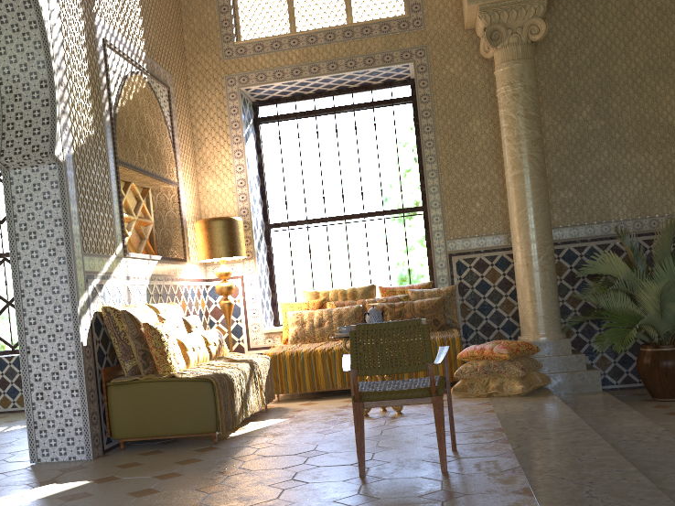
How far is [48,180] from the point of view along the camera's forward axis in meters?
8.32

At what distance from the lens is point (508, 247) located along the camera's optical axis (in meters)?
12.7

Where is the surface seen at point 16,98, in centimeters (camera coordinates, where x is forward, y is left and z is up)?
(838, 336, 161)

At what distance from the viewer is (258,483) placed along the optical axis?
6417mm

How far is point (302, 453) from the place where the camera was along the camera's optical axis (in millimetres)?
7548

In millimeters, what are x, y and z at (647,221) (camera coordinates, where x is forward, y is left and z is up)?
(12425, -4604, 451)

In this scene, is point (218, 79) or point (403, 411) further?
point (218, 79)

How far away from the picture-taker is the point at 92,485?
6.89 meters

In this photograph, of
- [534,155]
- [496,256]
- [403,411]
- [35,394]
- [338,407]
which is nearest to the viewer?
[35,394]

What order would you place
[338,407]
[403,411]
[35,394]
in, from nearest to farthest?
[35,394] → [403,411] → [338,407]

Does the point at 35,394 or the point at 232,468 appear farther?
the point at 35,394

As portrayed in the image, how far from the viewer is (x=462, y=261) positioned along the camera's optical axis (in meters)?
12.7

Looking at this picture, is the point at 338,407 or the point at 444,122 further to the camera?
the point at 444,122

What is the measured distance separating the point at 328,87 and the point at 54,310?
7.11m

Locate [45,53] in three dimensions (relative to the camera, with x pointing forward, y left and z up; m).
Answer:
(8.31, 3.01, 2.05)

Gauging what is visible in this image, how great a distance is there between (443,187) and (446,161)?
399 millimetres

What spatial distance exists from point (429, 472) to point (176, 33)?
9.19 m

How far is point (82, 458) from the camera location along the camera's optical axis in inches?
321

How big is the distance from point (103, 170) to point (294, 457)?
4219mm

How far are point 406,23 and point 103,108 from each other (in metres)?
5.44

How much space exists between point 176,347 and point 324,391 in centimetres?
409

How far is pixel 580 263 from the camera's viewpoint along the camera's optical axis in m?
12.5

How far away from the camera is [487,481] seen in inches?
230
